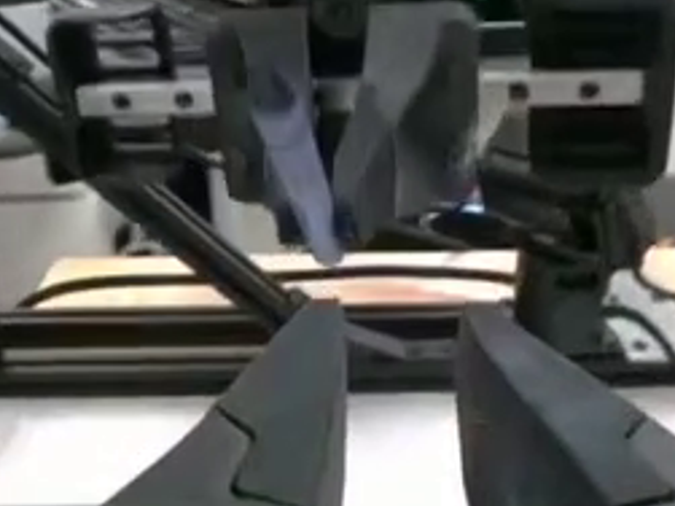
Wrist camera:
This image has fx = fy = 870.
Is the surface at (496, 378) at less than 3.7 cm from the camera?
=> no
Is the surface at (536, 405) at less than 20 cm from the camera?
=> yes
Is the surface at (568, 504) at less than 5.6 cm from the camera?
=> no
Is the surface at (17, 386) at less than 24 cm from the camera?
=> no
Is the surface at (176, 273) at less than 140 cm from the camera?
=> yes
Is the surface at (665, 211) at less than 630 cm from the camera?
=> yes
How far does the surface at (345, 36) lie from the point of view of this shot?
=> 26.8 cm
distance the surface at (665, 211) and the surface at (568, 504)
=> 274.8 cm
